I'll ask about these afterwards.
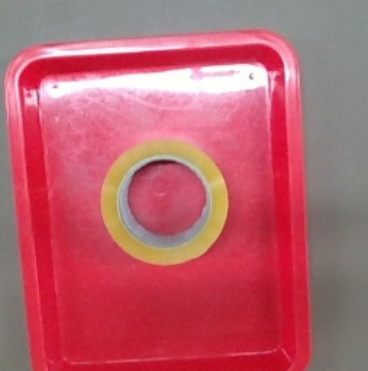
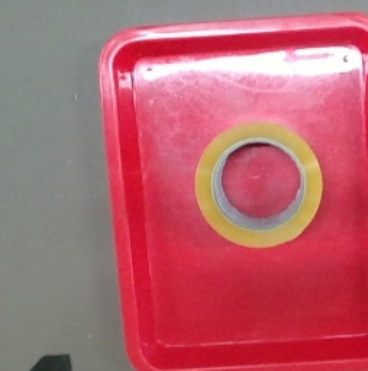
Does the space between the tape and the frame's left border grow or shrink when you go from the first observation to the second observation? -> Grow
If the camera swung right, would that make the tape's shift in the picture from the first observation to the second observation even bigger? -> No
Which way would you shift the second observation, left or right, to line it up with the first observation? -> Left
